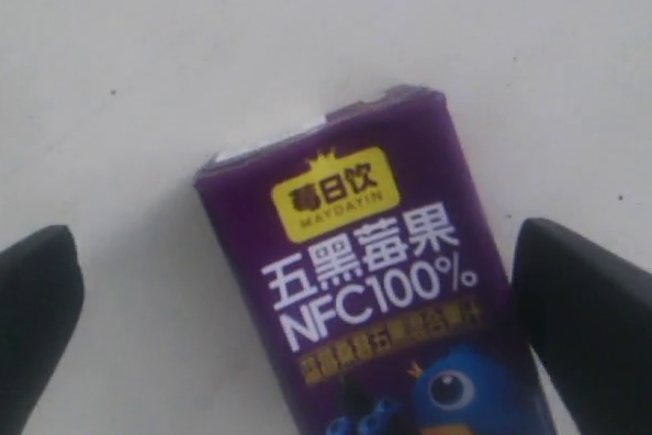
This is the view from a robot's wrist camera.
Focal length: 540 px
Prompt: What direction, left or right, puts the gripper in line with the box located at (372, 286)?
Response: Easy: right.

